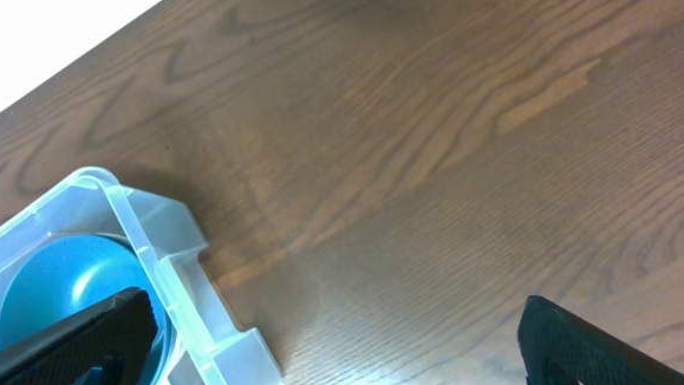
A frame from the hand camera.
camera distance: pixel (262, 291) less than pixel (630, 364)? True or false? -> false
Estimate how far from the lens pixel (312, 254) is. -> 412 mm
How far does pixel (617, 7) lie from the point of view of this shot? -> 378 mm
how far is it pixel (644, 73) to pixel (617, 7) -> 71 mm
